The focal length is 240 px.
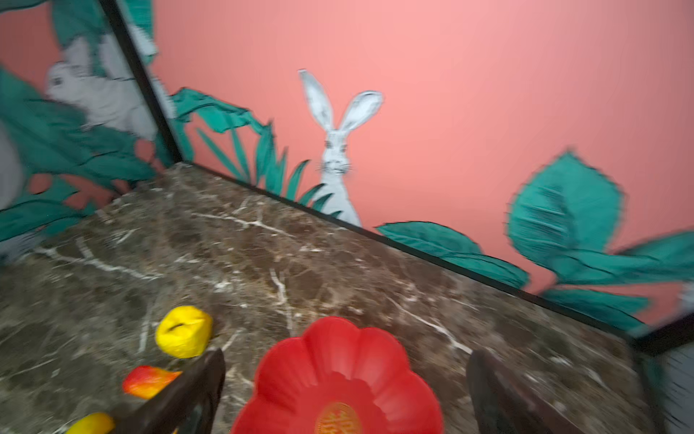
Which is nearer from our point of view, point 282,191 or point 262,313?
point 262,313

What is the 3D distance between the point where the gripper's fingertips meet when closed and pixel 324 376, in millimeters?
328

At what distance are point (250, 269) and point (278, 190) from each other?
0.222 metres

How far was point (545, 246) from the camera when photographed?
42.9 cm

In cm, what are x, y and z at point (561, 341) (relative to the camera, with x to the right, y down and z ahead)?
(38.1, 19.9, 43.0)

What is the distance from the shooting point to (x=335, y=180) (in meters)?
0.545

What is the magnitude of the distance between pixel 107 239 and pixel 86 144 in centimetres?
19.9

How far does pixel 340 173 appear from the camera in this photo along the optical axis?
526 millimetres

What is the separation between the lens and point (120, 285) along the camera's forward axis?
450 millimetres

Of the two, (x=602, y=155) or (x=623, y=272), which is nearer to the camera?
(x=602, y=155)

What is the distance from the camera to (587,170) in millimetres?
346

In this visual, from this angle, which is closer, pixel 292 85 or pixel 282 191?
pixel 292 85

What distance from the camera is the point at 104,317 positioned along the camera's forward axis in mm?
411

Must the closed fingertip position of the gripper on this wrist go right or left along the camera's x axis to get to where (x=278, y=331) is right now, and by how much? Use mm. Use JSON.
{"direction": "left", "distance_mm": 111}

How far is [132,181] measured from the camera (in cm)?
63.2

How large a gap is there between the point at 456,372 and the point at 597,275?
29.6 cm

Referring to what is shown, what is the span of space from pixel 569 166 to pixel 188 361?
0.629 metres

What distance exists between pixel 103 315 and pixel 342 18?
59.2 cm

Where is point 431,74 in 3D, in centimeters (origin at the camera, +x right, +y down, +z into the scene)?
(12.4, -19.6, 35.1)

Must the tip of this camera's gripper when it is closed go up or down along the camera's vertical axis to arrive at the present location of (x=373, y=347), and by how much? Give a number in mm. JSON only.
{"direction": "down", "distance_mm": 130}

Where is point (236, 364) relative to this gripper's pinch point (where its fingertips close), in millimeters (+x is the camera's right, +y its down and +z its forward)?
(-167, 158, 287)

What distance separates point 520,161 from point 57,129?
2.770 ft

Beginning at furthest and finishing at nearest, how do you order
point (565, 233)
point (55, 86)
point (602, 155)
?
point (55, 86)
point (565, 233)
point (602, 155)

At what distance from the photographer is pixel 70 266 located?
47.2cm

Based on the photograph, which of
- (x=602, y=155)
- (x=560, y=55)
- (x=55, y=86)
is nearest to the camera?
(x=560, y=55)

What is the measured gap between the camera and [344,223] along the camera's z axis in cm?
59.9

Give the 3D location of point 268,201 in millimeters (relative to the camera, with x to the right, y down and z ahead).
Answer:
(-200, -45, 644)
